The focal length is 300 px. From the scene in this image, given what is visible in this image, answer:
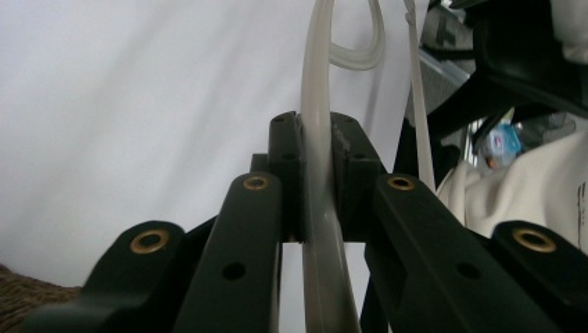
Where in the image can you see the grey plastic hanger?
(318,172)

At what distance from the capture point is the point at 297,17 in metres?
0.34

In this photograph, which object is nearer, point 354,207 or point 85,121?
point 354,207

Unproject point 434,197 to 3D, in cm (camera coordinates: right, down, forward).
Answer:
(3.6, 0.8, 7.5)

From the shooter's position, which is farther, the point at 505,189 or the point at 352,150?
the point at 505,189

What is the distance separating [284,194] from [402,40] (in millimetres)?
382

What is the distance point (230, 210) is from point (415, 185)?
49 mm

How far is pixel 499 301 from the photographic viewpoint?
47 millimetres

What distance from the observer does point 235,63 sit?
0.29 metres

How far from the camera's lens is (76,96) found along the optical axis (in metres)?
0.23

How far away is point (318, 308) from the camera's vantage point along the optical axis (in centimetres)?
7.5

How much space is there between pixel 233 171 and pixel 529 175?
0.33 m

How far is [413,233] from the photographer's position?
0.06 m

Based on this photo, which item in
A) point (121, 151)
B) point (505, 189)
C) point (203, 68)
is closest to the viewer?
point (121, 151)

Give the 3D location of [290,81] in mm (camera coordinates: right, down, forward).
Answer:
(-2, -89, 315)

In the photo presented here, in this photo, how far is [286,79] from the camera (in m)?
0.31

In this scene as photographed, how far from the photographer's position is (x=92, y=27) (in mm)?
250

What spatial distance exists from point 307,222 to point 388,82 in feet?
1.06
